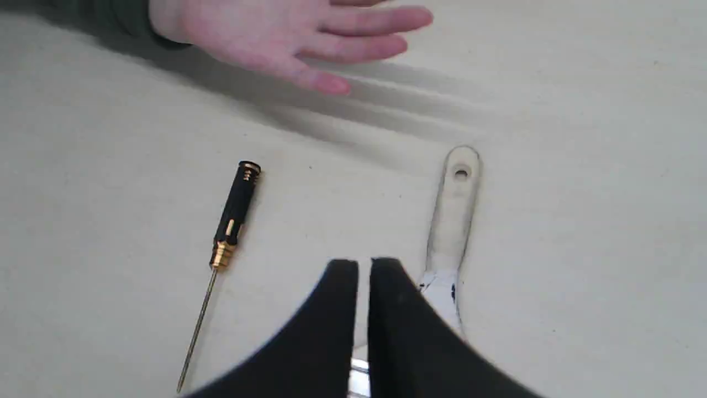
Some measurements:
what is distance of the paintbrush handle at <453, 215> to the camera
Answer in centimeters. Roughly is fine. 34 centimeters
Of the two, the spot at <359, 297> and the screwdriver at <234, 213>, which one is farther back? the screwdriver at <234, 213>
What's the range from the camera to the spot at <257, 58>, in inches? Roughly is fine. 14 inches
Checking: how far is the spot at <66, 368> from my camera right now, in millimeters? 359 millimeters
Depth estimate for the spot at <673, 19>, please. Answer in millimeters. 388 millimeters
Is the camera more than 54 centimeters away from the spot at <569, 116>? no
